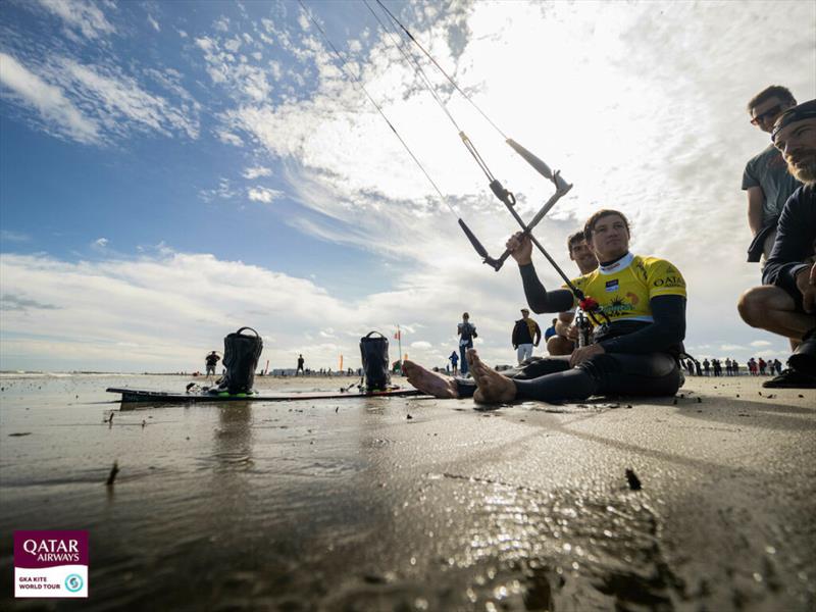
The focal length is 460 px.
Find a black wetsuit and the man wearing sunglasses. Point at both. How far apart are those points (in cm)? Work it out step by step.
Black wetsuit: at (611, 368), depth ≈ 163.0 cm
Man wearing sunglasses: at (767, 172), depth ≈ 193.0 cm
Offset across the image ≈ 110.6 cm
Depth offset = 193.0 - 163.0 = 30.0 cm
Distance = √(offset across the image² + depth offset²) = √(110.6² + 30.0²) = 114.6 cm
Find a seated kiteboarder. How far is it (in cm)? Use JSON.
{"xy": [613, 343], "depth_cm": 165.7}
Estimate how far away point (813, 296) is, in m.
1.43
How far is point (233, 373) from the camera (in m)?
2.57
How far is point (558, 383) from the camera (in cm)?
156.0
